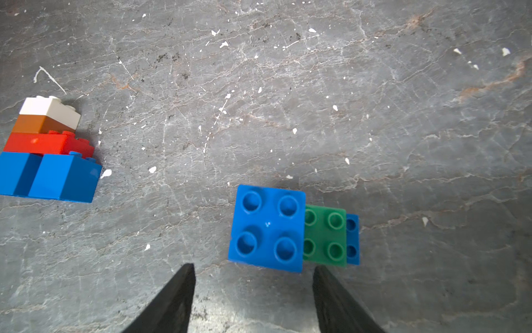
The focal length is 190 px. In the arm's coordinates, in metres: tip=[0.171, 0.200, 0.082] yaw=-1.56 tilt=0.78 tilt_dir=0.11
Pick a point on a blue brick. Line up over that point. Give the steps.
Blue brick: pixel (268, 227)
Where the gripper would land: (264, 255)
Offset right in the picture ≈ 0.006 m
Offset up in the picture ≈ 0.020 m
Picture right, in the arm's axes = (cos(yaw), sin(yaw)) = (cos(-1.56), sin(-1.56)) = (0.011, -1.000)
Picture up, in the arm's axes = (-sin(yaw), cos(yaw)) = (1.000, 0.011)
Move = offset right · picture right + offset up · picture up = 0.006 · (0.011, -1.000) + 0.020 · (1.000, 0.011) = (0.020, -0.006) m
Target = tip + move = (0.171, 0.200) + (0.020, -0.006) = (0.191, 0.194) m
Distance to move = √(0.020² + (-0.006)²) = 0.021 m
Lined up already (within 0.02 m)? 0.021 ≥ 0.02, so no
